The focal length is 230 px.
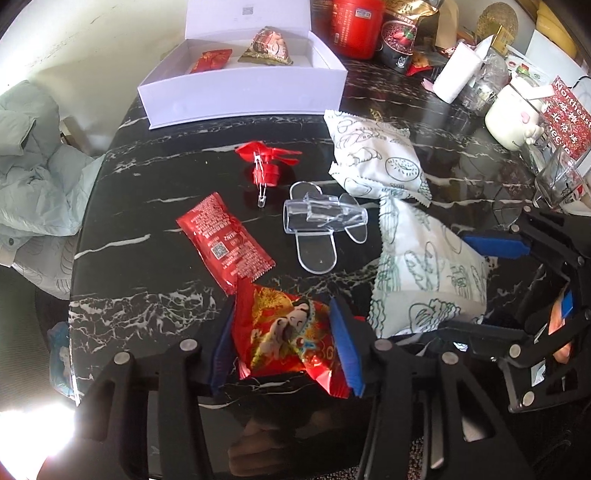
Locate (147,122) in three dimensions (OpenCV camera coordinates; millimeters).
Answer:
(-184, -148, 221)

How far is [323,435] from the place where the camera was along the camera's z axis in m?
0.10

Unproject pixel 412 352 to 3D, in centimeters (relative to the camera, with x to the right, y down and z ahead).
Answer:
(8.2, 7.7, 13.2)

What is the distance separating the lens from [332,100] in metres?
0.22

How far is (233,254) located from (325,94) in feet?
0.63

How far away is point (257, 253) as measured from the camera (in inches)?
6.05

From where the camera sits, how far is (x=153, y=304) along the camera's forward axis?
0.13 meters

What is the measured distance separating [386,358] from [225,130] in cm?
23.5

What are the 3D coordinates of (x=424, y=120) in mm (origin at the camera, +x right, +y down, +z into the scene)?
(189, -172, 268)

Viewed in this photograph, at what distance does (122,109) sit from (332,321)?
822mm

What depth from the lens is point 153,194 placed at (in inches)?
6.77

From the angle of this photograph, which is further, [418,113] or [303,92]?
[418,113]

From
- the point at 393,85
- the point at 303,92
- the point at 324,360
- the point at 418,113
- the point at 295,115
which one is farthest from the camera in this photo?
the point at 393,85

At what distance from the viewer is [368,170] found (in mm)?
158

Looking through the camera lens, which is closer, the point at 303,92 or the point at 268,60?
the point at 303,92

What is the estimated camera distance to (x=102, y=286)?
0.13m

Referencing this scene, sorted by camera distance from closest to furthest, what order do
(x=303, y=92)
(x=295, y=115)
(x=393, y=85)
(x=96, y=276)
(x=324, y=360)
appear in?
(x=324, y=360), (x=96, y=276), (x=303, y=92), (x=295, y=115), (x=393, y=85)

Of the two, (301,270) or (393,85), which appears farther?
(393,85)

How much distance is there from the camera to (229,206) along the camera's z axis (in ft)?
0.56

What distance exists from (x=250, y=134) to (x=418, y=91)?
1.132 ft

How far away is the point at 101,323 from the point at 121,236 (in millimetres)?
73

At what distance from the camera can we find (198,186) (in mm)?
179

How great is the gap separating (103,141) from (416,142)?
0.92m
